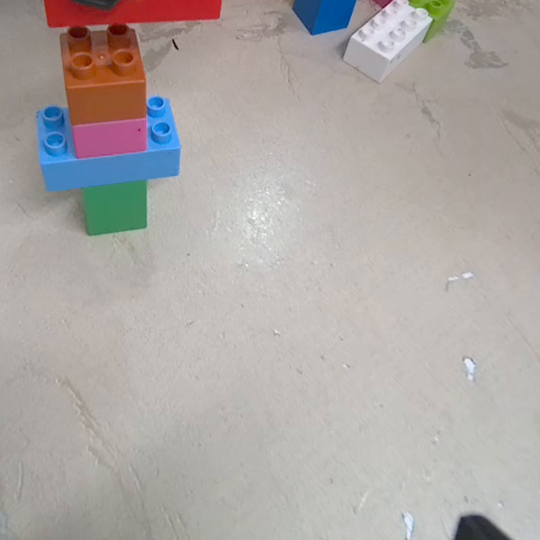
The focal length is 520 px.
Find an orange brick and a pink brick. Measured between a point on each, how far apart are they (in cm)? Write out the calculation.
Orange brick: pixel (101, 53), depth ≈ 20.2 cm
Pink brick: pixel (116, 136), depth ≈ 21.6 cm
Gap across the image ≈ 2.8 cm
Depth gap = 21.6 - 20.2 = 1.4 cm
Straight-line distance = sqrt(gap across the image^2 + depth gap^2) = sqrt(2.8^2 + 1.4^2) = 3.1 cm
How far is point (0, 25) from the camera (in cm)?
35.7
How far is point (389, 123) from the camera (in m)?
0.339
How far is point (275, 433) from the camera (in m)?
0.229
